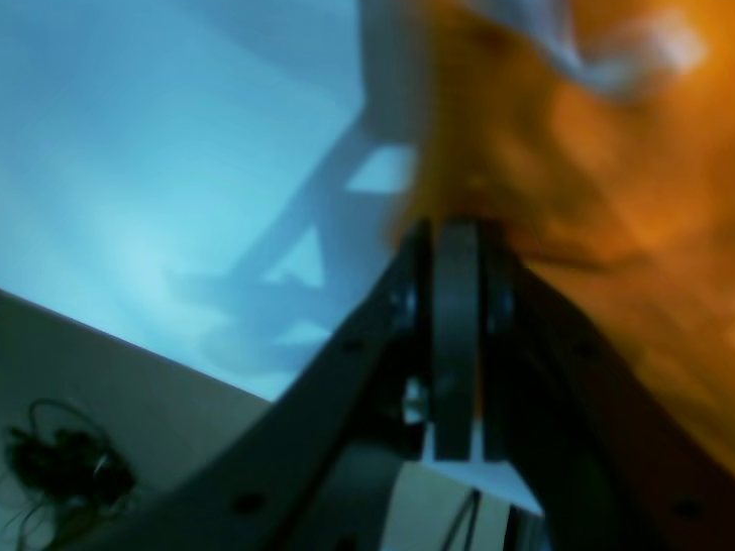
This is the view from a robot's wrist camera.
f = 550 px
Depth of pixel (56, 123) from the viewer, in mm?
167 mm
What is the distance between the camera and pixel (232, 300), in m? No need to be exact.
0.18 m
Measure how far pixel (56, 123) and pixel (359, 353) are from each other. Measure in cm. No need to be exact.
13 cm
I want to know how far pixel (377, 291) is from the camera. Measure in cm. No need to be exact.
10 cm
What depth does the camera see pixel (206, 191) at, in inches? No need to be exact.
6 in
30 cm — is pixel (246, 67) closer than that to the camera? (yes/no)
Yes
